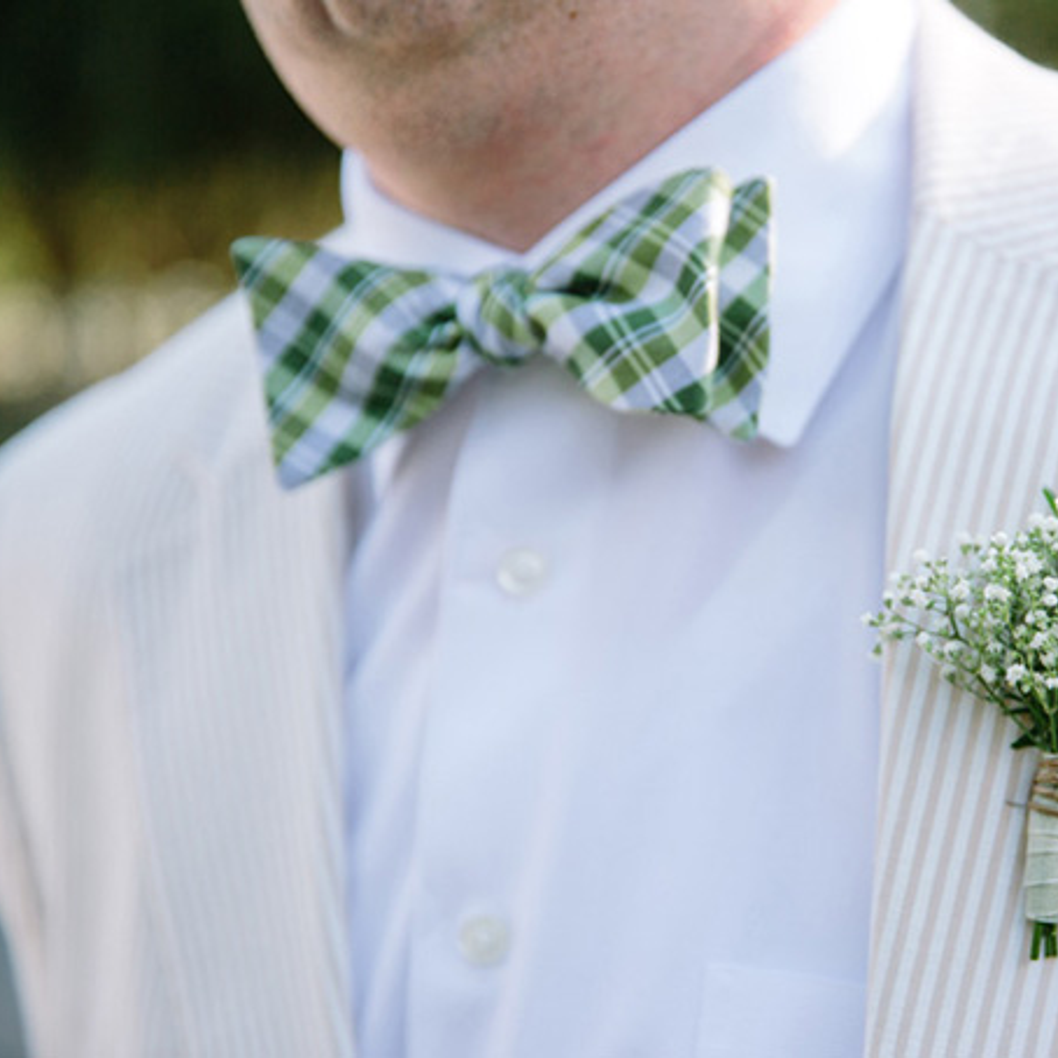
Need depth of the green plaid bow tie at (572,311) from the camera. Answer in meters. Around 0.571 m
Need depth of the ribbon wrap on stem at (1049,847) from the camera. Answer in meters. Around 0.501 m
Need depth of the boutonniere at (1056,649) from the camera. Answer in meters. Around 0.495 m
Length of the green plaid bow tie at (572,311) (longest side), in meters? Around 0.116 m
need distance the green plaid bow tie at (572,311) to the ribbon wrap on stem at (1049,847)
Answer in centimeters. Around 16.4 cm
